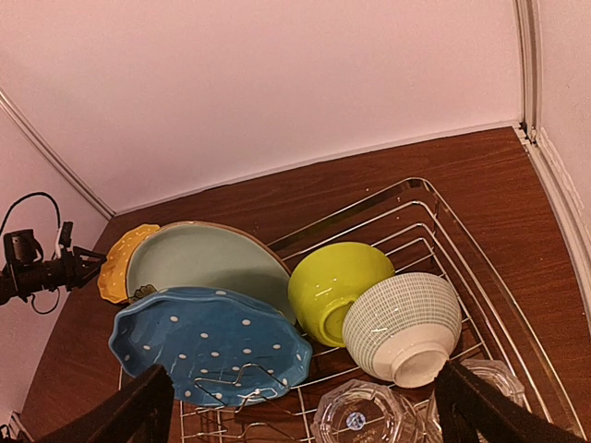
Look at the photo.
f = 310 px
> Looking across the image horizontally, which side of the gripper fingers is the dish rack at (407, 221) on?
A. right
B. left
A
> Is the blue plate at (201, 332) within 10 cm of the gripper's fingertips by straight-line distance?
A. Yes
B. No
B
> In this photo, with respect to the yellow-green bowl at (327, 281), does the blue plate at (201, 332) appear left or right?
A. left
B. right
A
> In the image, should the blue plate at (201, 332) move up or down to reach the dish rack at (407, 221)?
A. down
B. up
B
